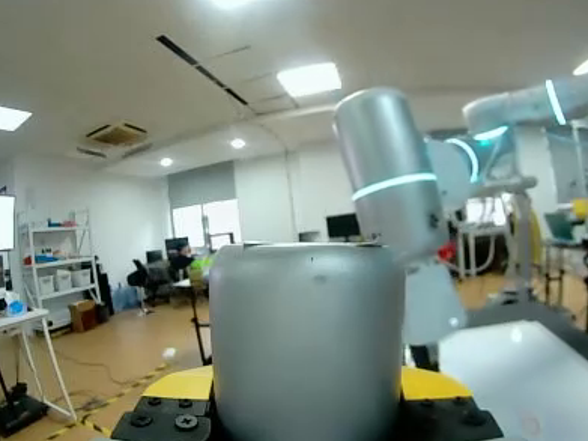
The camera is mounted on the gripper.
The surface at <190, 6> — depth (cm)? Maybe 176.4 cm.
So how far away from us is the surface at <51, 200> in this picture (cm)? 373.8 cm, roughly.
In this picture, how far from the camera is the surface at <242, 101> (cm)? The surface at <242, 101> sits about 361.4 cm away.
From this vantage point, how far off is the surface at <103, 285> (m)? Roughly 4.346 m from the viewpoint.
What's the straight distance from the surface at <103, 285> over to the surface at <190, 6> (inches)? They're about 167.6 in apart.
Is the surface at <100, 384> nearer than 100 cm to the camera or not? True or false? false
